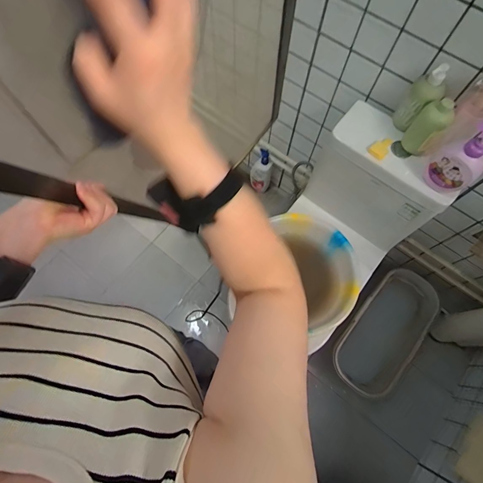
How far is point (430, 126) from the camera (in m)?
0.730
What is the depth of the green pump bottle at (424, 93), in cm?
76.2
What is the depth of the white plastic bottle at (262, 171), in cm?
151.4
